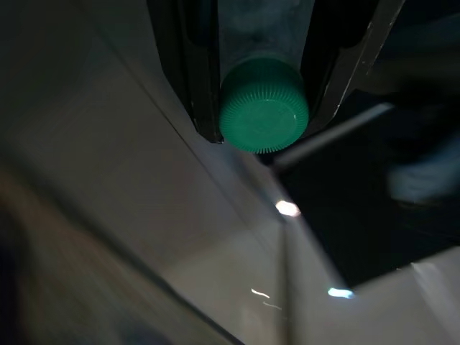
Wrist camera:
How far does the camera sit from the green cap? A rough figure will do.
7cm, roughly.
